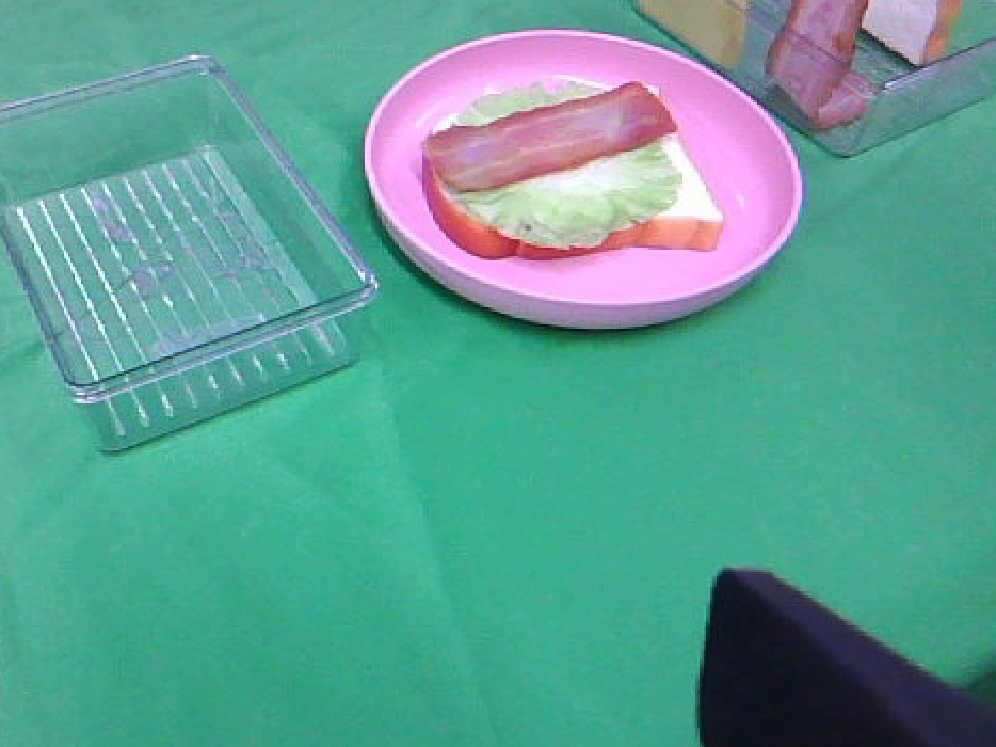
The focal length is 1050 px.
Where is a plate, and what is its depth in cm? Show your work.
Location: (634, 287)
Edge pixels: (367, 179), (800, 179)
Span in the image = 800 − 367 = 433 px
Real span ≈ 20.7 cm
Depth = focal length × real span ÷ span in the image = 1050 × 20.7 ÷ 433 = 50.2 cm
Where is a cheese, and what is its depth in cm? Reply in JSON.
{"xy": [704, 13], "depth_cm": 60.8}
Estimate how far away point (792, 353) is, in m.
0.478
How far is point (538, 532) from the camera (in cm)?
41.6
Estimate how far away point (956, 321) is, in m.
0.491
